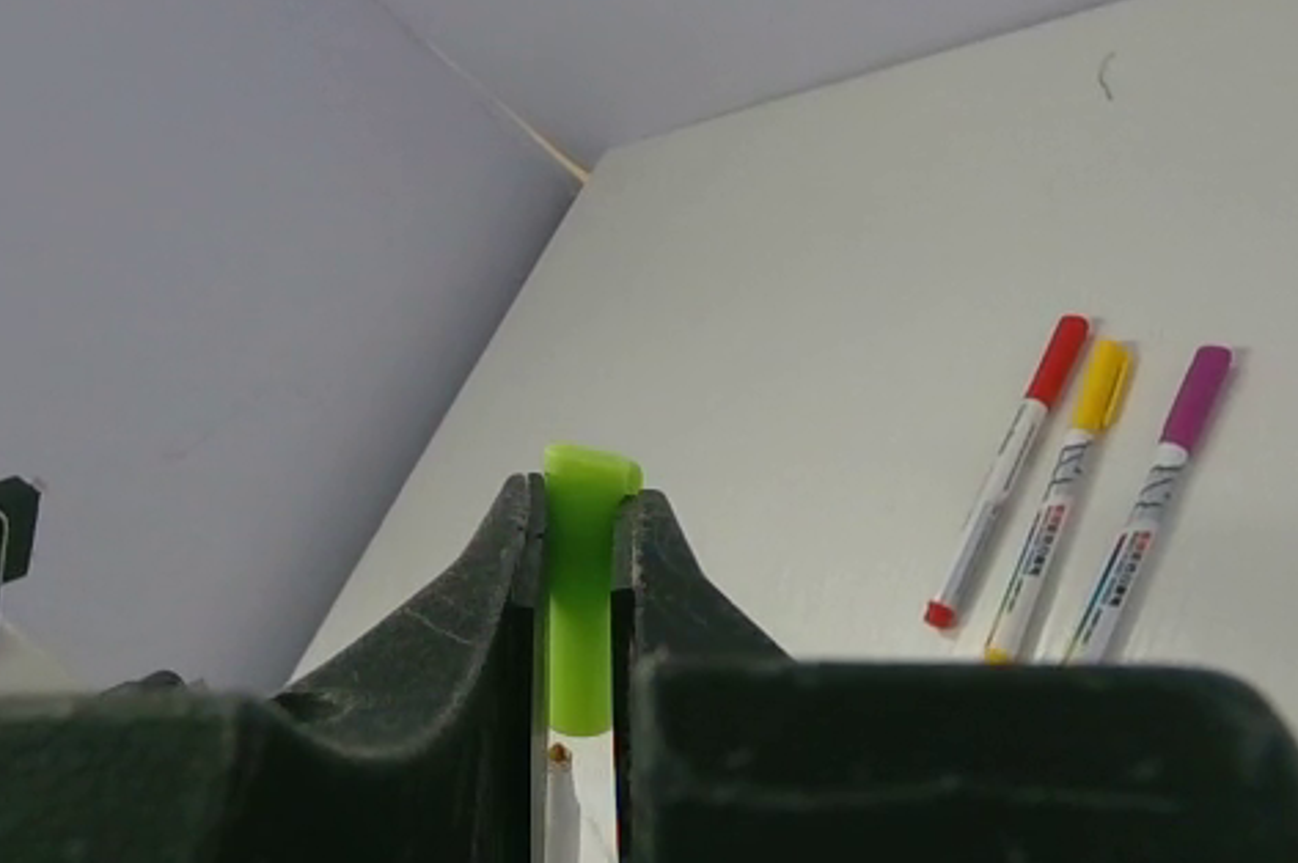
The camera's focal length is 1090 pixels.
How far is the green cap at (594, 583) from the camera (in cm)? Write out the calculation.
Actual size ≈ 4.1 cm
Edges: (594, 452), (594, 735)
Apparent size = 735 − 452 = 283 px
Distance = focal length × actual size ÷ apparent size = 1090 × 4.1 ÷ 283 = 15.8 cm
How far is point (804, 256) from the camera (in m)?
0.623
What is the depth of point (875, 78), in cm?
68.5
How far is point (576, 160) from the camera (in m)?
0.959
